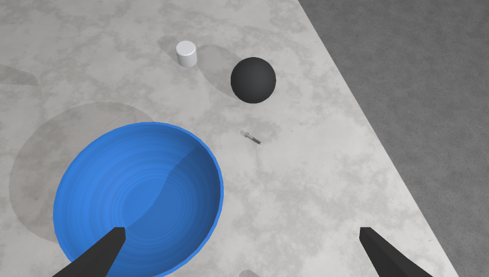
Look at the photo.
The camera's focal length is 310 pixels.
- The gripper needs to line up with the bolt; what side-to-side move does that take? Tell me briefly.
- Estimate: 0.4 in right.
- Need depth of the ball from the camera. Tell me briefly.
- It's 13.9 in away.
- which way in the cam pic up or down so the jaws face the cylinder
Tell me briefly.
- Shift up.
